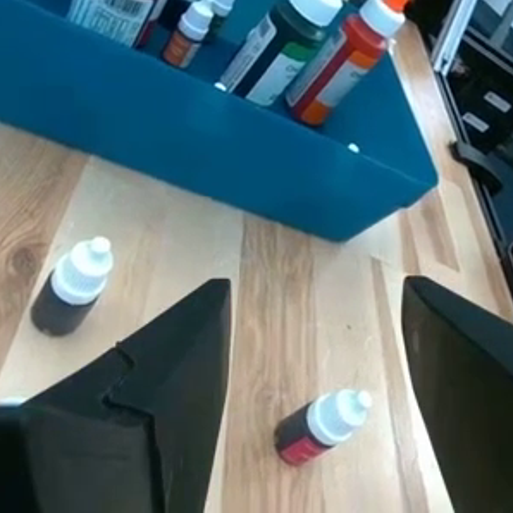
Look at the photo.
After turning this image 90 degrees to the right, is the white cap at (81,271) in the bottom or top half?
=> top
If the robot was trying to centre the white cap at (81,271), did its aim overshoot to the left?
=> no
